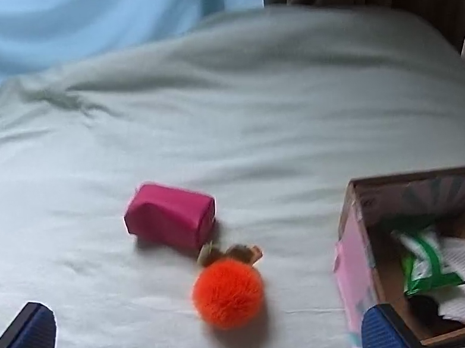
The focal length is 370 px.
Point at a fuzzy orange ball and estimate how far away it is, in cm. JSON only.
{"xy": [227, 293], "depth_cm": 32.5}
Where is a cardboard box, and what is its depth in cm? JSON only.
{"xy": [360, 268], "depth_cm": 29.7}
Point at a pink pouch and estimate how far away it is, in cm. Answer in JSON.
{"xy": [170, 214], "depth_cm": 39.3}
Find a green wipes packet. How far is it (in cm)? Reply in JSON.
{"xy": [425, 265], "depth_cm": 29.9}
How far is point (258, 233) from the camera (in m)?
0.410
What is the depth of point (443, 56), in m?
0.525
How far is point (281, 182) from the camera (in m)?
0.443
